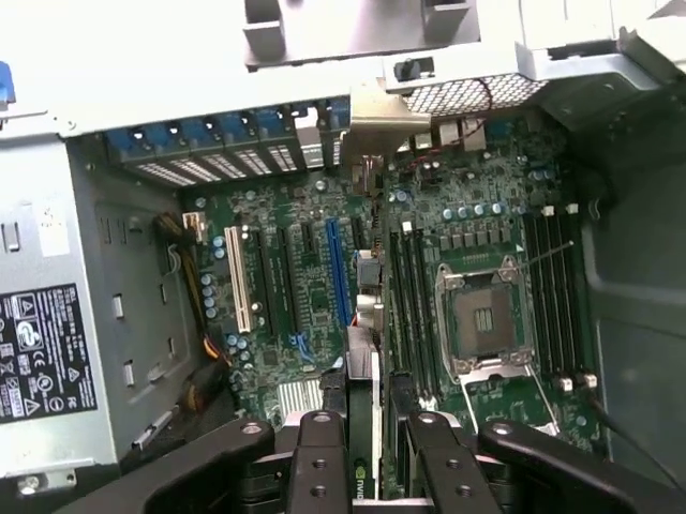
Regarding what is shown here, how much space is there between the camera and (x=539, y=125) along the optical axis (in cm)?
32.7

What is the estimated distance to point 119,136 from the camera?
0.227 m

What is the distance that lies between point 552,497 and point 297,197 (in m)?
0.291

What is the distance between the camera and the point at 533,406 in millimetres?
356

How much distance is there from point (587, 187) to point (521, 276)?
88 millimetres

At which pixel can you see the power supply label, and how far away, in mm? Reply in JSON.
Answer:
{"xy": [38, 347], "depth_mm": 207}

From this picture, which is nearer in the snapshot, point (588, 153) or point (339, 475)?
point (339, 475)

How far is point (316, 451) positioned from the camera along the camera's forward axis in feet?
0.293

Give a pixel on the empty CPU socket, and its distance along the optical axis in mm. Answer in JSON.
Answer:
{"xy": [482, 316], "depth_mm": 354}

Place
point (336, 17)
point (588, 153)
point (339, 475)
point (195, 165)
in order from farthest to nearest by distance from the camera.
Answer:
point (336, 17), point (588, 153), point (195, 165), point (339, 475)

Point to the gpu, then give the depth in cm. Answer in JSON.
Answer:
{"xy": [364, 353], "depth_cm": 14.5}

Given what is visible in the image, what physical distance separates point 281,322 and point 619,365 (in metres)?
0.272

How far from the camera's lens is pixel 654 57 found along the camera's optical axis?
20.9 centimetres

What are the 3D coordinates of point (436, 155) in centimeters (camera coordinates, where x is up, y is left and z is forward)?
(8.8, -7.8, 34.8)

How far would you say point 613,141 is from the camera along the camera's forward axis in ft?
0.980

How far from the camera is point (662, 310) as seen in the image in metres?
0.277

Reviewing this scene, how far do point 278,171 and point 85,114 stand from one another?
0.509ft

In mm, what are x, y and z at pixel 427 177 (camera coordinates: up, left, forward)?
(71, -71, 351)

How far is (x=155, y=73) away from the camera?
361mm

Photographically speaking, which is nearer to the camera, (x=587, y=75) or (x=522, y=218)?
(x=587, y=75)
